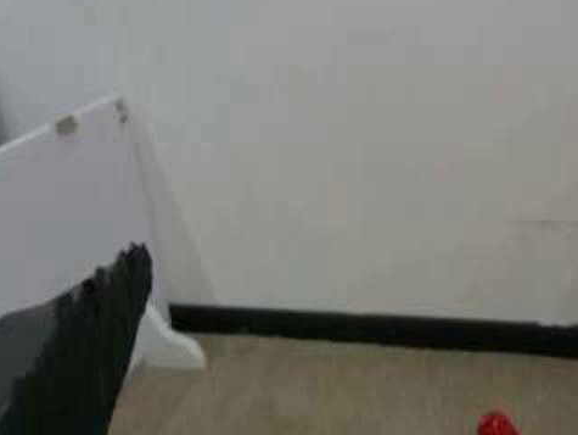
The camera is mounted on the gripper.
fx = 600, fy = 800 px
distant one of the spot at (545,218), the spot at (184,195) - the spot at (184,195)
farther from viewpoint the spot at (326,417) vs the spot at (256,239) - the spot at (256,239)
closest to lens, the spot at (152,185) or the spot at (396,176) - the spot at (396,176)
